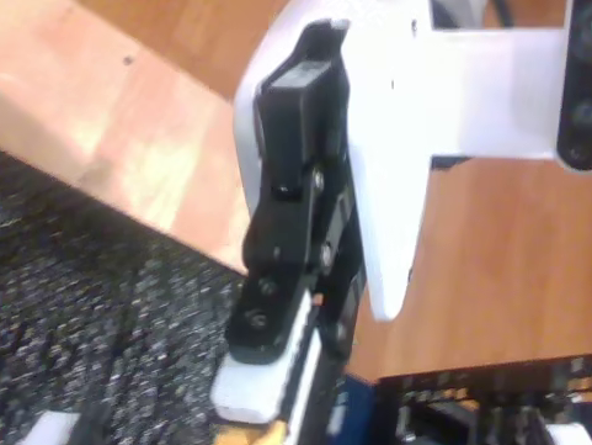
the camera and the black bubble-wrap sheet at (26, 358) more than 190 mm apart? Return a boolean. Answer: True
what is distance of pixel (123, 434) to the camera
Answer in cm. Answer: Pixel (123, 434) sits about 50.3 cm away.
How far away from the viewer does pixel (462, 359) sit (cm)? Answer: I'd estimate 222.5 cm.
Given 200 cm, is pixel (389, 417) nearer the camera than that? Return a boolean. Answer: True
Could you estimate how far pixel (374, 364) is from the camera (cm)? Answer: That's 199.7 cm.
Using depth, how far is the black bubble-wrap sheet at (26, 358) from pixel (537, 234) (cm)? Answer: Just about 235.7 cm.
